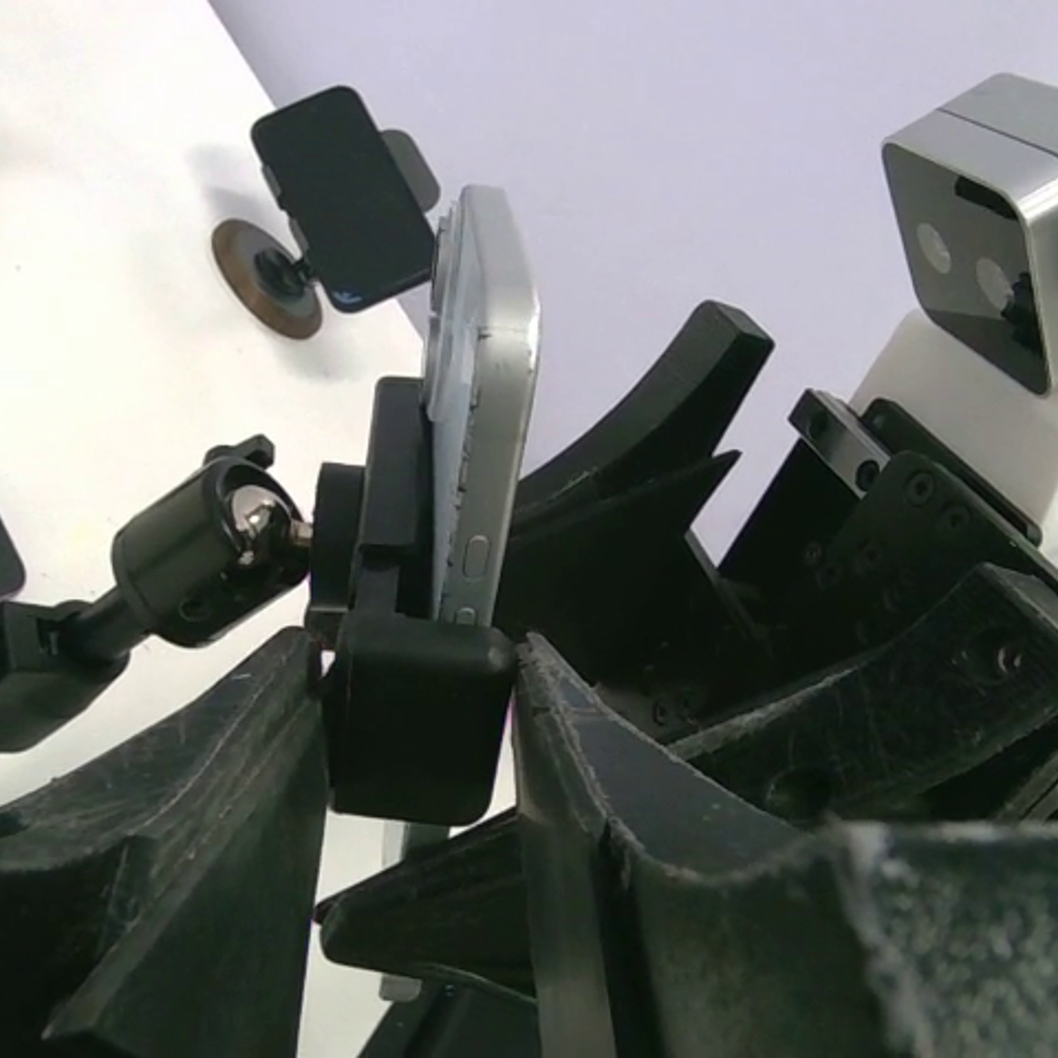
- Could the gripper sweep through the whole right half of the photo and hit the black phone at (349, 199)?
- No.
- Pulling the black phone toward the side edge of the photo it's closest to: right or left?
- Left.
